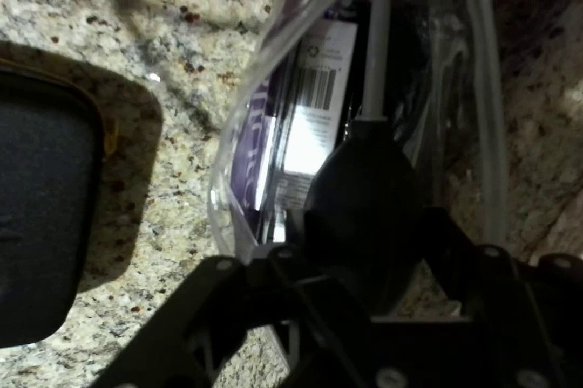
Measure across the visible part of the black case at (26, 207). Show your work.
Real size: about 13.3 cm
Endpoints: (26, 68), (26, 343)
Size in the image = 343 - 68 = 275 px
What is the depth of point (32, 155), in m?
0.17
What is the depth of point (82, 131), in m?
0.17
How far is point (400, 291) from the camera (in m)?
0.16
